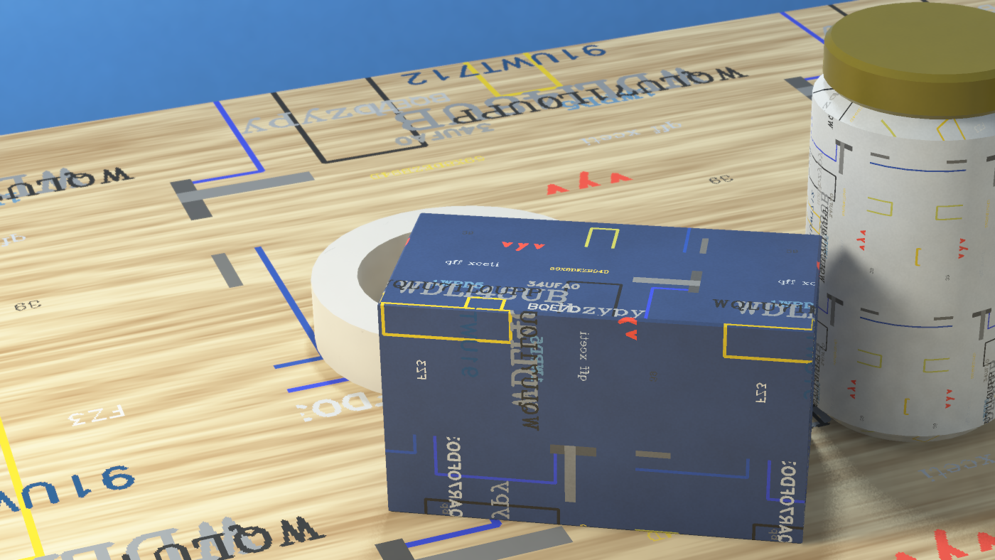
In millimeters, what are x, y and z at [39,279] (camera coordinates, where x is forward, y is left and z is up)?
(840, 179, 0)

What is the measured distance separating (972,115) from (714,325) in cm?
10.8

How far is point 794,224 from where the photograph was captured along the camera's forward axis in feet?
2.849

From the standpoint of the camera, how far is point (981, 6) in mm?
1085

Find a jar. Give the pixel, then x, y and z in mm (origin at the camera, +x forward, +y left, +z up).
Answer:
(905, 221), at (677, -129, 18)

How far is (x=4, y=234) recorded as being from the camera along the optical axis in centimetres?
87.6

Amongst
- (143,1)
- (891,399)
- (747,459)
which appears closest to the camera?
(747,459)

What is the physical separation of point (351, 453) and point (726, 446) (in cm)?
13.6

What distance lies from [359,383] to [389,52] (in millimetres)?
394

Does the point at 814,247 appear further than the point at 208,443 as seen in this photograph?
No

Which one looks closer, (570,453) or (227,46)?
(570,453)

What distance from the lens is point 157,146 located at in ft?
3.122

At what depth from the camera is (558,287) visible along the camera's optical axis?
0.661m

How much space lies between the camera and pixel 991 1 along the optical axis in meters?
1.091

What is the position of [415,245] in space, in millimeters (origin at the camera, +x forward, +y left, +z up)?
(688, 26, 11)

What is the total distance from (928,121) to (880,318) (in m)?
0.069

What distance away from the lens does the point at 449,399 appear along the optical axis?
66.6cm

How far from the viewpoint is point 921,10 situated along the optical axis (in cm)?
70.7
